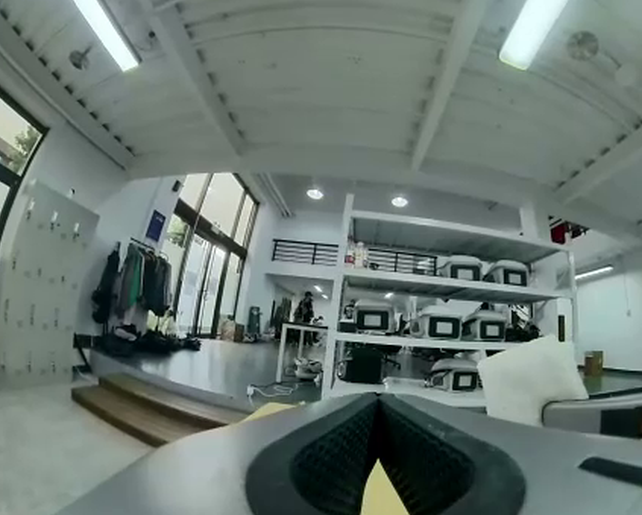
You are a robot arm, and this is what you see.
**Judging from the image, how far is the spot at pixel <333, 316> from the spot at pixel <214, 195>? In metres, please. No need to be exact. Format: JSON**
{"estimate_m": 5.2}

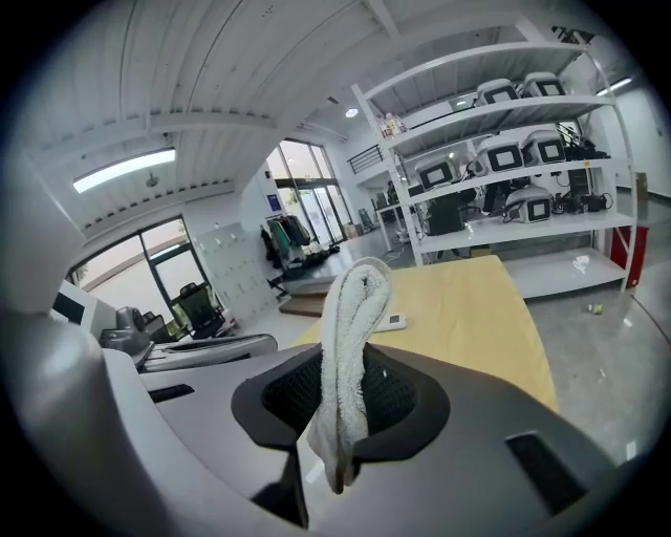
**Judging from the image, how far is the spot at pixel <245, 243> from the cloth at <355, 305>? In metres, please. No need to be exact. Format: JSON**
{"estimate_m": 3.2}

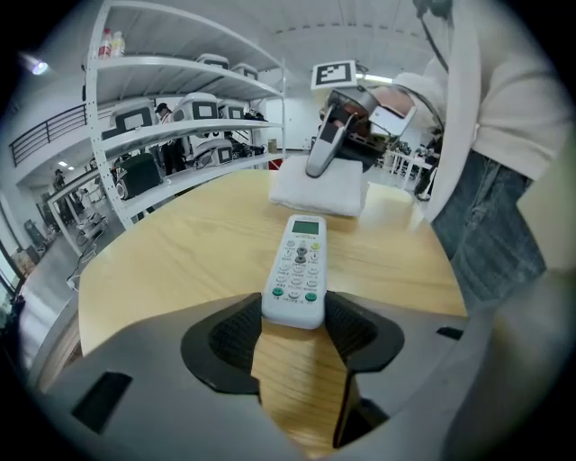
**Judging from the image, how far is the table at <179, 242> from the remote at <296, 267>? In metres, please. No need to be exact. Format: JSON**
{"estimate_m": 0.2}

